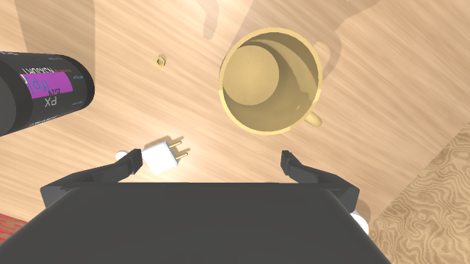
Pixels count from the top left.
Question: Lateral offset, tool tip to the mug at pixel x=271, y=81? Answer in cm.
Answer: Right 6.7 centimeters.

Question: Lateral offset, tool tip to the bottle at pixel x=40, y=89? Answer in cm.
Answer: Left 14.8 centimeters.

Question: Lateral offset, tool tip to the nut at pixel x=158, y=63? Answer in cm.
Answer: Left 7.0 centimeters.

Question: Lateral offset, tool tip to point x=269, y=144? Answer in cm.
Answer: Right 7.0 centimeters.

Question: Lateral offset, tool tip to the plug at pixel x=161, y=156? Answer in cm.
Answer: Left 7.7 centimeters.

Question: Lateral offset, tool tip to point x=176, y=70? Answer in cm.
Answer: Left 5.1 centimeters.

